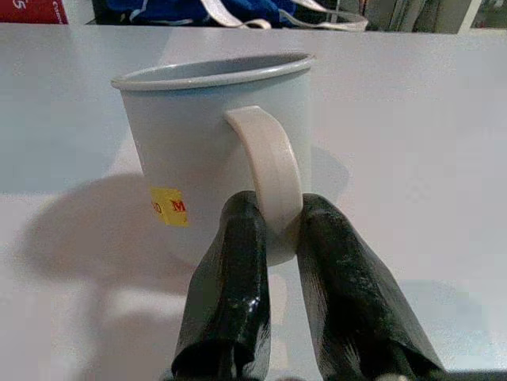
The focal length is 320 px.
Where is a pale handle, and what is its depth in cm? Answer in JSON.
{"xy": [270, 170], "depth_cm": 8.1}
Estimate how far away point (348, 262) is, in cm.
6.5
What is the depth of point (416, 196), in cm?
20.0
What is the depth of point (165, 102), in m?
0.109
